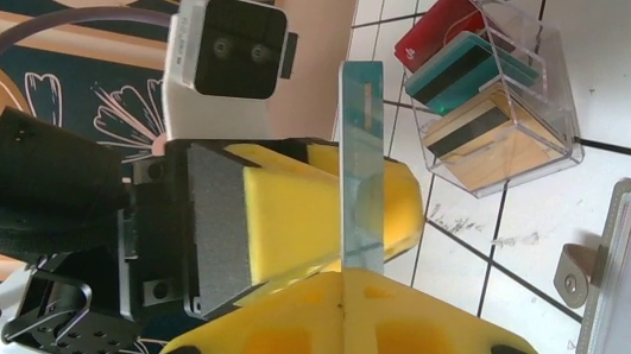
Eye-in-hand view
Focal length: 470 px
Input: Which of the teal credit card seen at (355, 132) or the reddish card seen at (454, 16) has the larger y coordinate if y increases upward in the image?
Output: the reddish card
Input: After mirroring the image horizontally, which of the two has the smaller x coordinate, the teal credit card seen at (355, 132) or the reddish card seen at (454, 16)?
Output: the reddish card
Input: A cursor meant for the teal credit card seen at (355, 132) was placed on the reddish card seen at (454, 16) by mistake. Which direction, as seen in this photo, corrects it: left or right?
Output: left
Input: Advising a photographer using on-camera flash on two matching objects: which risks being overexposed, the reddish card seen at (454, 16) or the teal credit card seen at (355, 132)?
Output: the teal credit card
